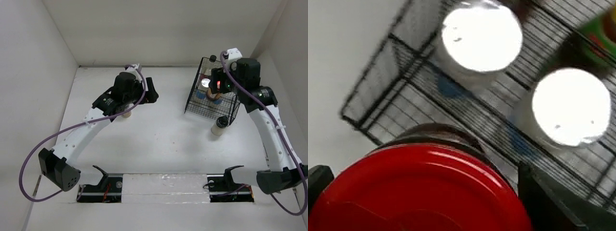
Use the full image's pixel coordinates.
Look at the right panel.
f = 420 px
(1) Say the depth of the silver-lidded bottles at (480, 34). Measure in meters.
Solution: 0.295 m
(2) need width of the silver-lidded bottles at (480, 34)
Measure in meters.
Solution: 0.058 m
